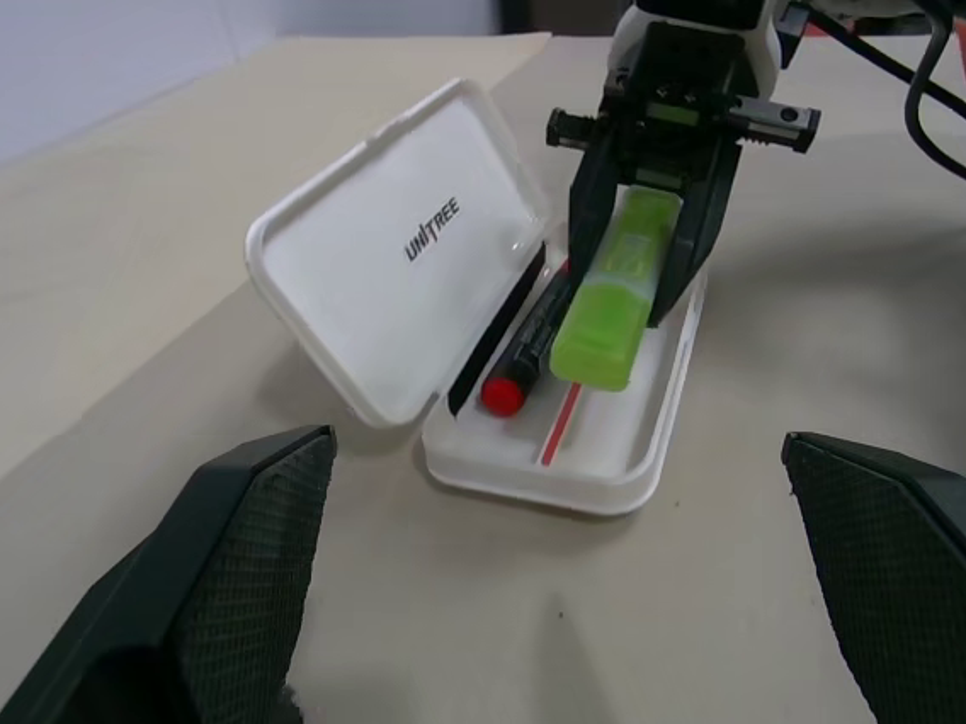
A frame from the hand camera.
**Question:** The lime-green highlighter seen at <597, 340> less wide than 44 millimeters?
1) Yes
2) No
**Answer:** 1)

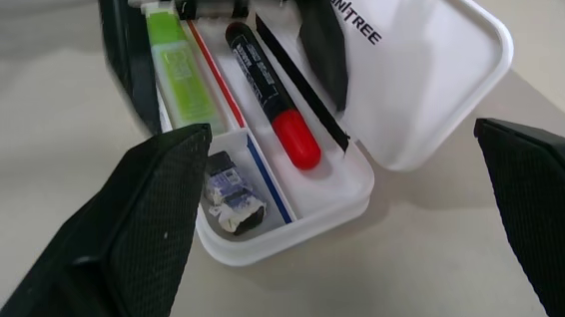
**Question:** The red marker seen at <293, 134> less wide than 40 millimeters?
1) Yes
2) No
**Answer:** 1)

